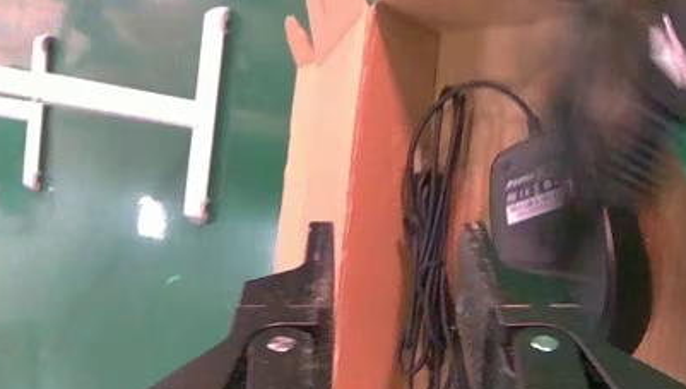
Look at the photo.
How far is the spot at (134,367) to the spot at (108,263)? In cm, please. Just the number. 29.6
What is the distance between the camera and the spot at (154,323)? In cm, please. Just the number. 183.2
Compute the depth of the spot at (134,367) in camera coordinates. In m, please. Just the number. 1.874
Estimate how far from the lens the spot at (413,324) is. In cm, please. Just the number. 36.7
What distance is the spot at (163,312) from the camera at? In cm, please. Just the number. 181.4
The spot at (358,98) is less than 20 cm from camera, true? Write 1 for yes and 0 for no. 0
